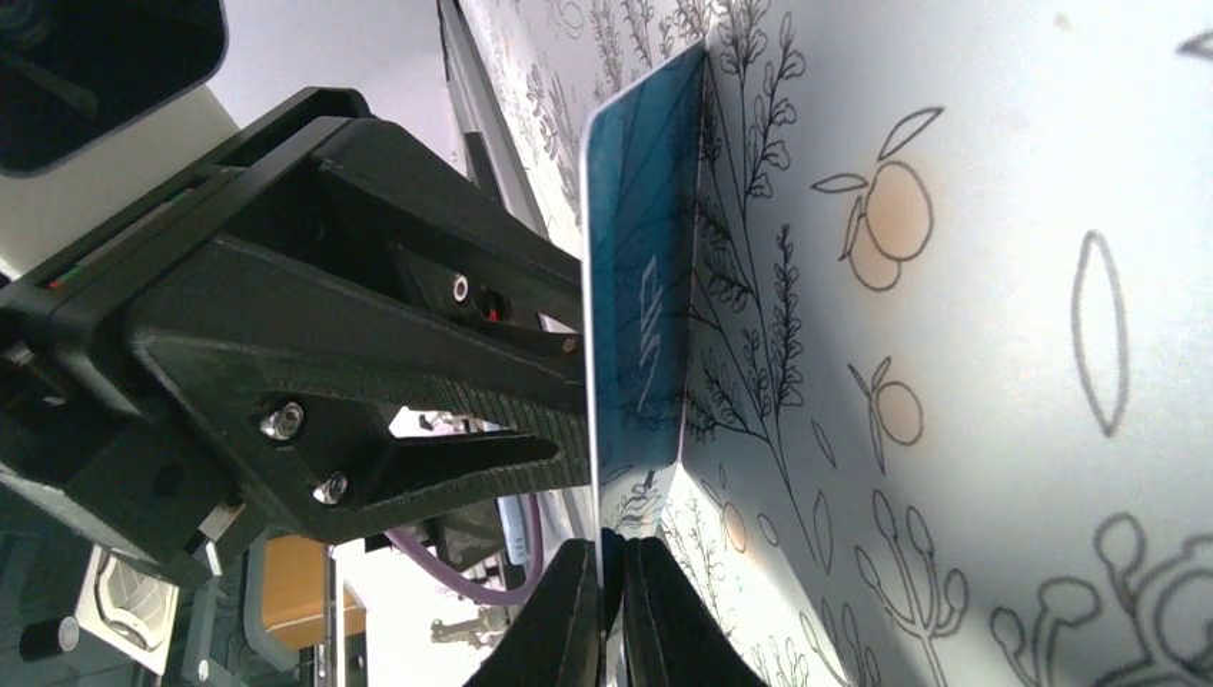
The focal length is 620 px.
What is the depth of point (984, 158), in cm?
4.9
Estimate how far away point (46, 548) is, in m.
3.184
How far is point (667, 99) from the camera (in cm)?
8.3
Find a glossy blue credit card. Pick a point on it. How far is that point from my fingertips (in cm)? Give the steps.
Where the fingertips would meet: at (621, 567), depth ≈ 9.5 cm
Glossy blue credit card: at (642, 136), depth ≈ 7.9 cm
Ahead = object depth − fingertip depth = 7.9 − 9.5 = -1.6 cm
Right of the fingertips ≈ 0.2 cm
Down from the fingertips ≈ -6.1 cm
Straight-line distance = √(ahead² + right² + down²) = √((-1.6)² + 0.2² + (-6.1)²) = 6.3 cm
